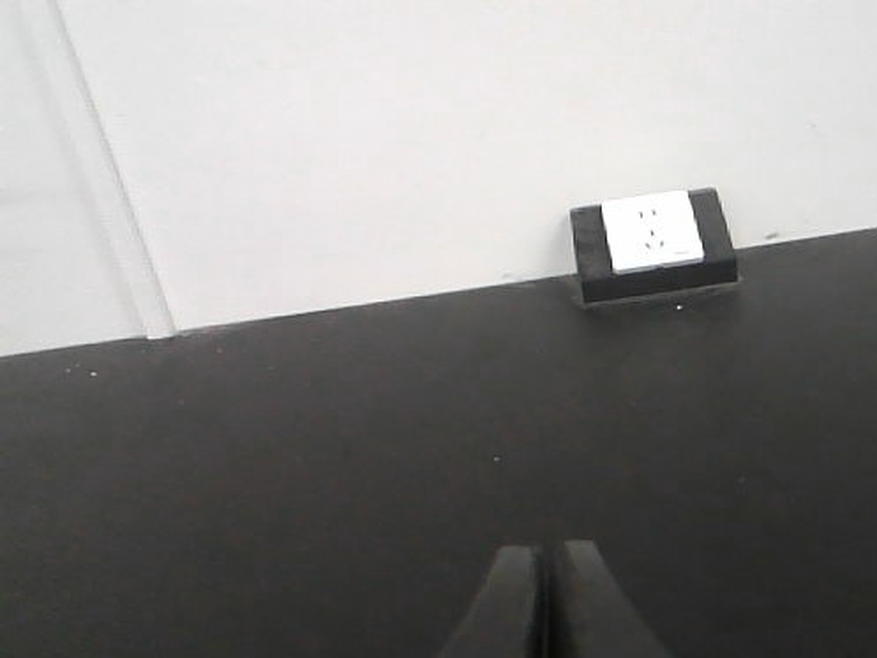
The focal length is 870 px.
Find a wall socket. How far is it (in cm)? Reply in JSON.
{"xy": [653, 228], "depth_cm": 82.8}
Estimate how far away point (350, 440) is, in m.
0.647
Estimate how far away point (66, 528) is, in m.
0.588
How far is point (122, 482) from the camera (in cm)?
63.7
